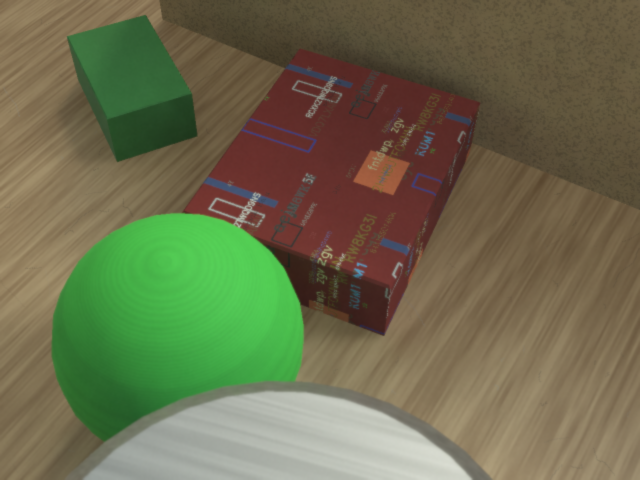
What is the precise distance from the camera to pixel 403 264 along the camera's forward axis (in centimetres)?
24.9

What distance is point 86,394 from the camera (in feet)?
0.65

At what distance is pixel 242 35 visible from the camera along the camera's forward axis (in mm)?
338

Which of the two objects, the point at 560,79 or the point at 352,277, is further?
the point at 560,79

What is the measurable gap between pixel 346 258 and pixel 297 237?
0.053 feet

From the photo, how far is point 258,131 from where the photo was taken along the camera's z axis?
27.9 centimetres

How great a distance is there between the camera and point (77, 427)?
242 mm

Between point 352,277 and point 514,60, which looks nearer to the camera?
point 352,277

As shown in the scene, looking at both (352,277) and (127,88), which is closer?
(352,277)

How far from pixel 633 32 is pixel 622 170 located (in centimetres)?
5.3

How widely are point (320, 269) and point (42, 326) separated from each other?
8.7 centimetres

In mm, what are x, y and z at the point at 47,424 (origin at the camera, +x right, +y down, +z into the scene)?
(-76, 52, 242)

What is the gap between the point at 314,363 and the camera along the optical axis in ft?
0.84

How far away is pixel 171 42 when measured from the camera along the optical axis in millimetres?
347

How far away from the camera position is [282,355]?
20.7 cm

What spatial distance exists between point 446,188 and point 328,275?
0.189 ft

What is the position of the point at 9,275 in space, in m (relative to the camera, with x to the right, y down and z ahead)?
(-0.099, 0.011, 0.274)

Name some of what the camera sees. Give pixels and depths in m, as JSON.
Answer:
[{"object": "ball", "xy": [171, 319], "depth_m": 0.192}]
